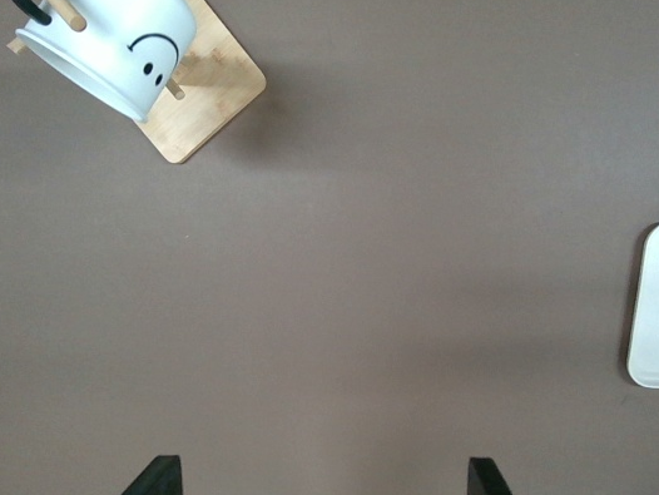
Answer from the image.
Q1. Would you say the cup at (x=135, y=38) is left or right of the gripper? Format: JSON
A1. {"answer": "left"}

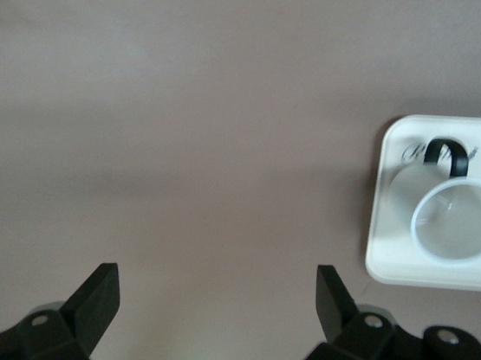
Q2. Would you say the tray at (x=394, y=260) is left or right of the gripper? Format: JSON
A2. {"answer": "right"}

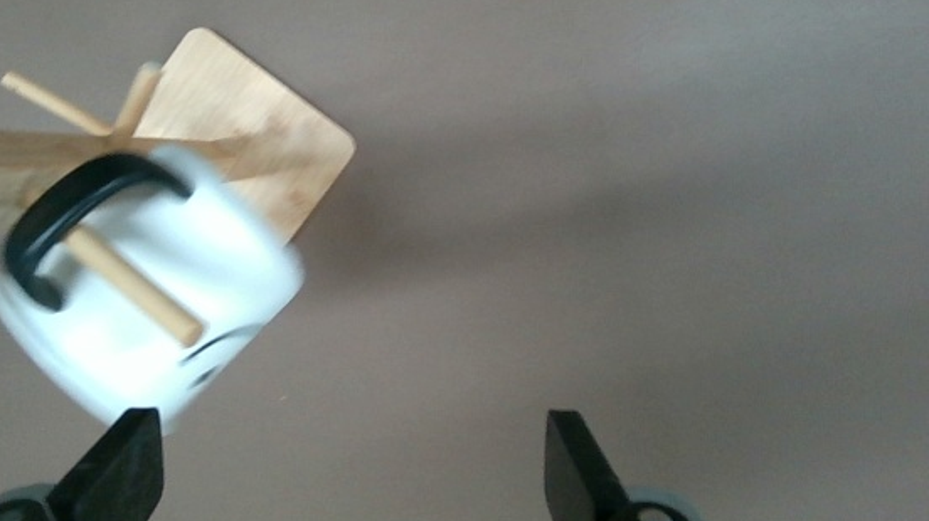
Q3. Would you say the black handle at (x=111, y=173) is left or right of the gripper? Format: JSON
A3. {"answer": "left"}

